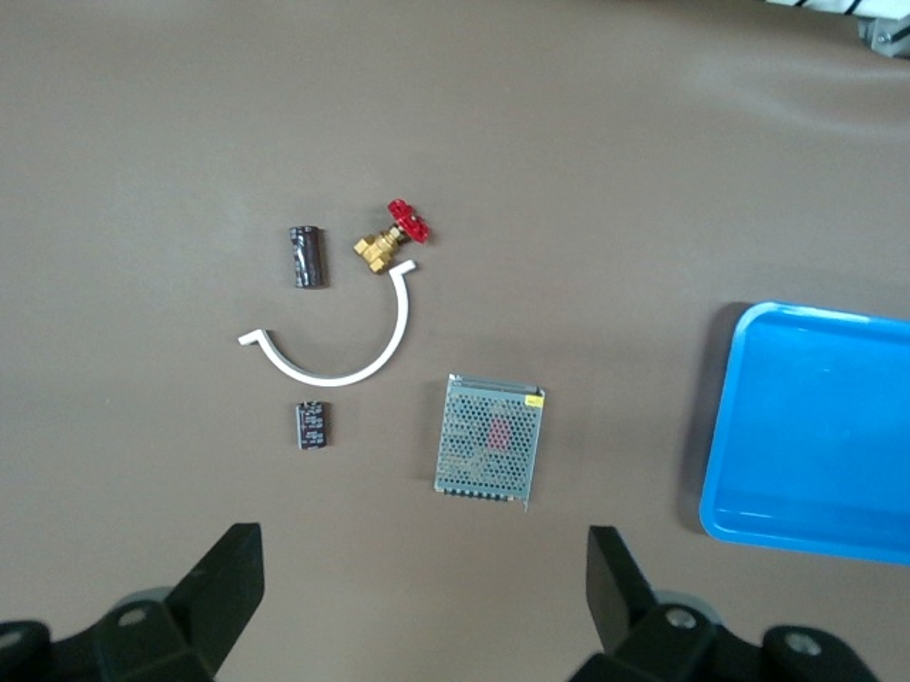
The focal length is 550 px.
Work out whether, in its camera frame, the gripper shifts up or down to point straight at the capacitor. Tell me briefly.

Up, as the camera sees it.

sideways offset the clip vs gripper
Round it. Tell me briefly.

That's 11cm left.

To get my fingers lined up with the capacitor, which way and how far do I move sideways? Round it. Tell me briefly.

It's 15cm left.

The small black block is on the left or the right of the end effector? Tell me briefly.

Pretty sure it's left.

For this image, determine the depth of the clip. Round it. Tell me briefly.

The clip sits about 58cm away.

